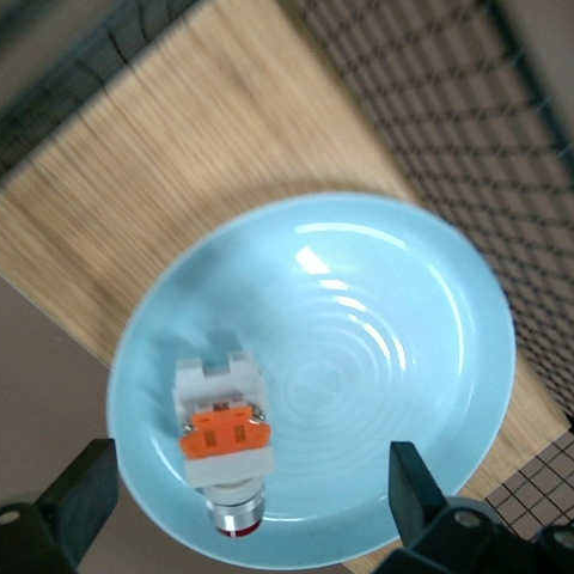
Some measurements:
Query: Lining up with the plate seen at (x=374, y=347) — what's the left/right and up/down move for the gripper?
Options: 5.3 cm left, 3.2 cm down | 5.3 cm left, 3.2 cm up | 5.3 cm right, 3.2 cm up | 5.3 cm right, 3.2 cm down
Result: 5.3 cm right, 3.2 cm up
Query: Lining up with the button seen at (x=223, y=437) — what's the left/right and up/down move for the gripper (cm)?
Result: 1.2 cm left, 0.7 cm up
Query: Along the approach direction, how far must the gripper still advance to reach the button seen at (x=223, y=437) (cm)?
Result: 1.0 cm
